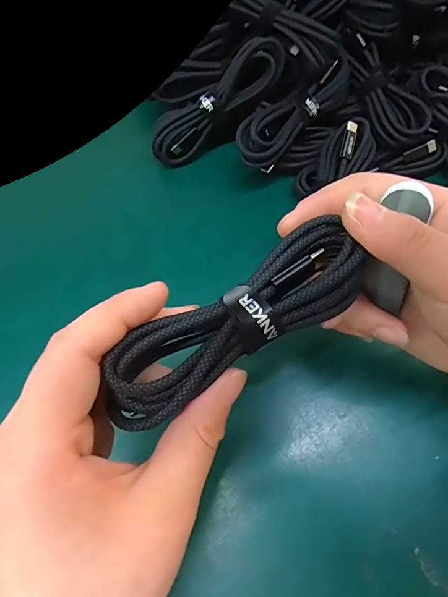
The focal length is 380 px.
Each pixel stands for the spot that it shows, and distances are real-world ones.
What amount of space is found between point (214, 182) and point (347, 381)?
0.182 metres

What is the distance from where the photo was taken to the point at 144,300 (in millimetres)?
127

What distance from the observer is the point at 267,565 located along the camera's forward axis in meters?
0.207

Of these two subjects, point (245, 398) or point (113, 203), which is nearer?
point (245, 398)

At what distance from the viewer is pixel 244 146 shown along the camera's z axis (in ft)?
0.861

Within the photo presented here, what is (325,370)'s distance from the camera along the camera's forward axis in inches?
9.80

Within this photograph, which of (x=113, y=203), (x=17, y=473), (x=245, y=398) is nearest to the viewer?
(x=17, y=473)

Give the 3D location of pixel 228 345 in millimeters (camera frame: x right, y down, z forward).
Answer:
(2, 17, 137)

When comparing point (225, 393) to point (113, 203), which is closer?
point (225, 393)

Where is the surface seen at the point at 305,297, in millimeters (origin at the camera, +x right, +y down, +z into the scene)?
(31, 0, 142)

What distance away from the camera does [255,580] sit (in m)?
0.203

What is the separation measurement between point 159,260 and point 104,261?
4.2 cm

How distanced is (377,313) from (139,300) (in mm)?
106

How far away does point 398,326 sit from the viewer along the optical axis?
165 mm

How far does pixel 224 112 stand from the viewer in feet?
0.930

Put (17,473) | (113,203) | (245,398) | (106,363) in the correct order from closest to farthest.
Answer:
(17,473) < (106,363) < (245,398) < (113,203)

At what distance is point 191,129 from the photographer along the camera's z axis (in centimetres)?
28.8

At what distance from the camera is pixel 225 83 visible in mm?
272

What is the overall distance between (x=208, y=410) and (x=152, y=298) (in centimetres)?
4.3

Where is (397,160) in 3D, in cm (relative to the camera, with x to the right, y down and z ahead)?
(12.8, -10.2, 27.9)

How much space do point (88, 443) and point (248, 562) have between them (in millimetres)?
147

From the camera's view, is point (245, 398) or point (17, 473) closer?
point (17, 473)

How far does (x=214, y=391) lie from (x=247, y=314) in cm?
3.0
